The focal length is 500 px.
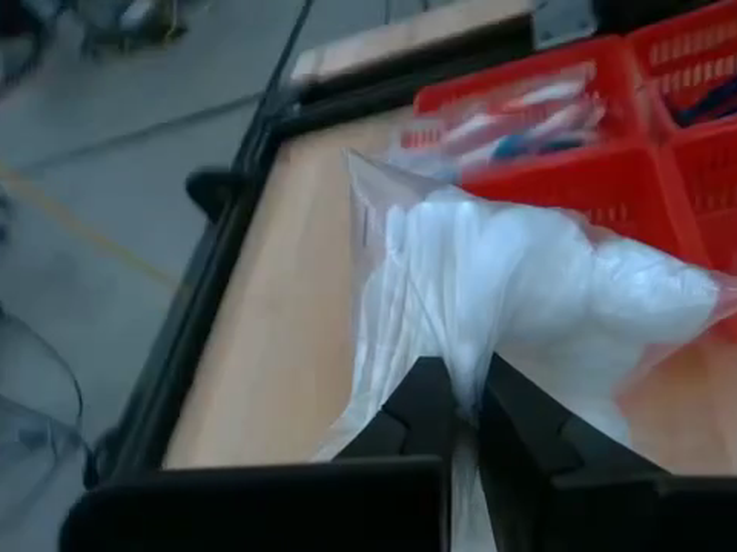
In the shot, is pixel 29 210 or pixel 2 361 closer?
pixel 2 361

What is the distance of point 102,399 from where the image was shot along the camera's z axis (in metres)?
1.797

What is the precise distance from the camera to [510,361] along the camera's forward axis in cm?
11.4

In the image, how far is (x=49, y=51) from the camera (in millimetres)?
4961

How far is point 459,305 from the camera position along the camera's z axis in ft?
0.341

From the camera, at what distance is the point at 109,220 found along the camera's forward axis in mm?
2572

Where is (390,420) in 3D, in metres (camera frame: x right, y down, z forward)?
(0.003, 0.021, 0.072)

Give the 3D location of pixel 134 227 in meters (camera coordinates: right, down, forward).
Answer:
(-1.081, -0.225, 2.425)

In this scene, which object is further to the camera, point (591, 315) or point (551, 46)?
point (551, 46)

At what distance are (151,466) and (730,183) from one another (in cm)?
41.1

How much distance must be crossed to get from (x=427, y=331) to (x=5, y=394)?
245.5 cm

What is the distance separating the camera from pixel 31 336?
2.229 metres

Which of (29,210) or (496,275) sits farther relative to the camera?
(29,210)

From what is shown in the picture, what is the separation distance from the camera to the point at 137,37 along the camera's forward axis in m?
3.865

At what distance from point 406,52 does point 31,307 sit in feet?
8.037

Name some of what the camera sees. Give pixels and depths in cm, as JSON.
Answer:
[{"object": "white crinkly packet", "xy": [538, 292], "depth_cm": 10.9}]

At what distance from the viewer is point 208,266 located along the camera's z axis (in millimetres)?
451

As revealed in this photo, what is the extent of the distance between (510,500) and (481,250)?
55 millimetres
